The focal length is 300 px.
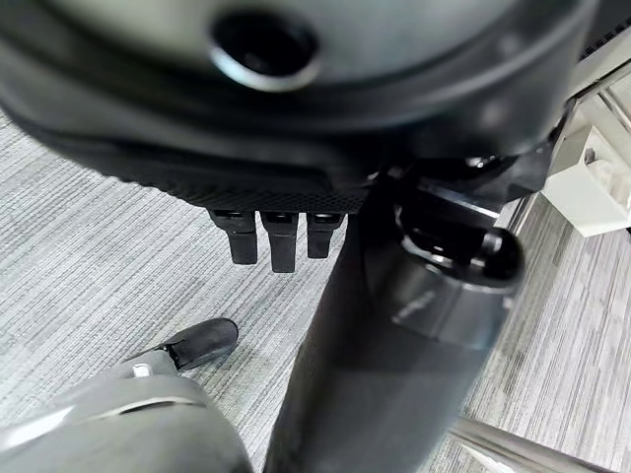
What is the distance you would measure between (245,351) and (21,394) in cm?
37.0

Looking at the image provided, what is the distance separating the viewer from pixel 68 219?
555 millimetres

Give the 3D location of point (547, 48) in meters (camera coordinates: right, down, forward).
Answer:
(0.036, -0.032, 0.048)

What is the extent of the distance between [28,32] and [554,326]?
3.726ft

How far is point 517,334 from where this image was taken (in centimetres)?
83.9

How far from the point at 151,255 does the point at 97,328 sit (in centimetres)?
15.7

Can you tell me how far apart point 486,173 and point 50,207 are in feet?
2.401

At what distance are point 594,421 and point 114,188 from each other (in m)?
1.408

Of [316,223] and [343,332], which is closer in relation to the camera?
[343,332]

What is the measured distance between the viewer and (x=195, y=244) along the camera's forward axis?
0.616 metres

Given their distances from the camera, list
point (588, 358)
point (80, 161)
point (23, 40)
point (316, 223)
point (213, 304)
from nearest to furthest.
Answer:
point (23, 40), point (80, 161), point (316, 223), point (213, 304), point (588, 358)

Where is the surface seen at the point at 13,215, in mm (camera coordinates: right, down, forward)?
(-567, -59, 529)

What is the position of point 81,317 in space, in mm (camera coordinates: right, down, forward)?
(-448, 126, 539)

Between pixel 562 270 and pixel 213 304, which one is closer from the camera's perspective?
pixel 213 304

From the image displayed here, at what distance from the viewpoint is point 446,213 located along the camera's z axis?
73mm

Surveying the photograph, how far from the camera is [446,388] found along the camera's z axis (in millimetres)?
74

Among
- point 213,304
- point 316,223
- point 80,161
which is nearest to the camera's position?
point 80,161

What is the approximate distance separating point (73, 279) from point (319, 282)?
46.7 cm

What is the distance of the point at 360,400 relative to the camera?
8.0 centimetres

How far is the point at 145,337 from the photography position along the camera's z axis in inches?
22.27

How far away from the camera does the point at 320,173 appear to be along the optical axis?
2.69 inches

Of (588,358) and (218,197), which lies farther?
(588,358)

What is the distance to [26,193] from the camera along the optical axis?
0.539 meters
